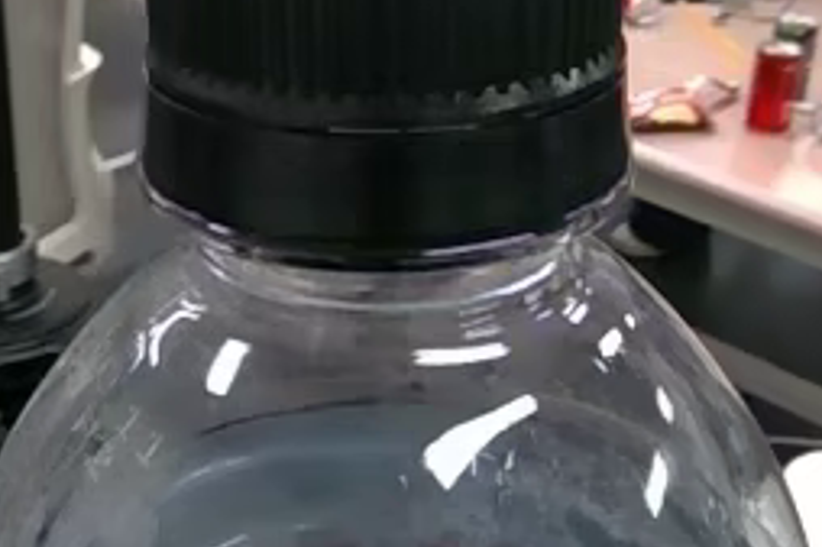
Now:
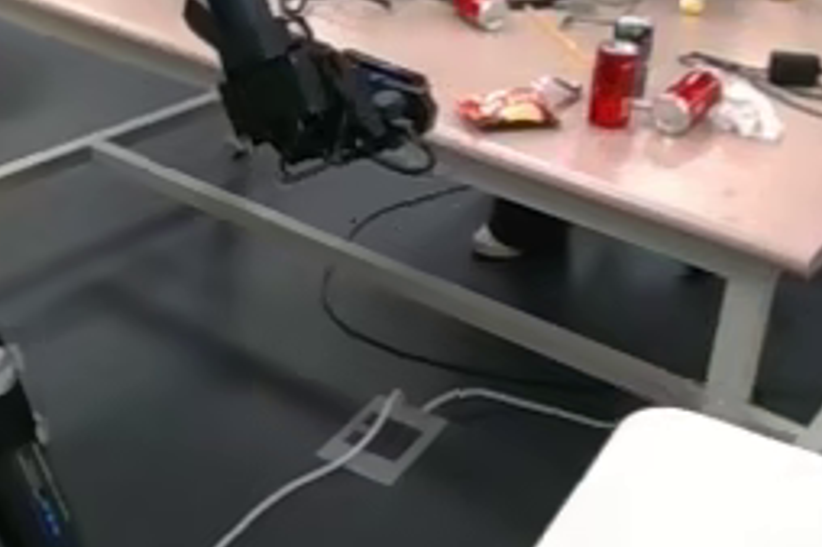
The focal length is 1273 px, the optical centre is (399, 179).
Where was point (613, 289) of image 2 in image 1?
[758, 294]
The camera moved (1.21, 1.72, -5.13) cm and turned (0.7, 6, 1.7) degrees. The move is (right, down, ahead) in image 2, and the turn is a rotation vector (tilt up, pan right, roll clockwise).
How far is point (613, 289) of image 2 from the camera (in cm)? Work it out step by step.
In image 1: (758, 294)
Lens distortion: small
Without the rotation = (758, 294) rotated by (-0.7, -6, -1.7) degrees = (621, 298)
Disparity in y = 298 - 289 = 9 px, too small to triangulate
Depth ≈ 274.5 cm
